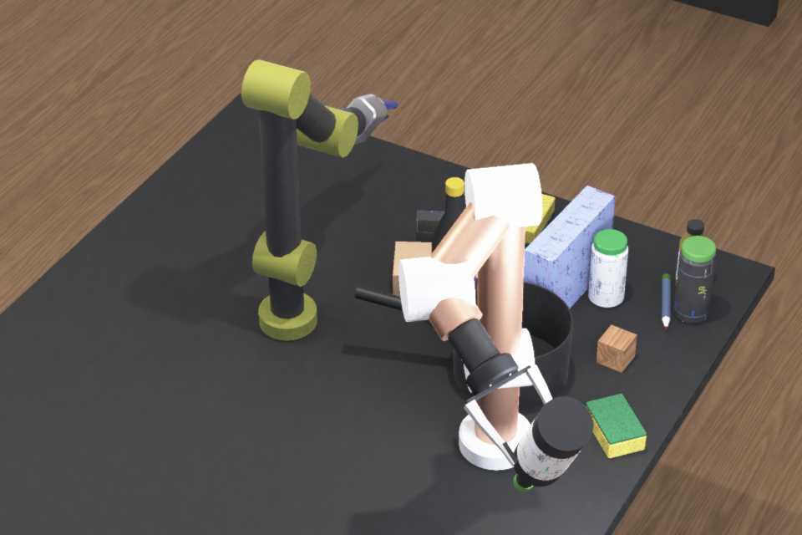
| the jar located at x=695, y=279 distance from viewpoint (feet) | 11 |
| estimated depth of the cube located at x=616, y=349 (feet) | 11 |
| camera-to-bottle located at x=551, y=442 distance (feet) | 8 |
| depth of pixel x=484, y=287 (feet) | 9 |
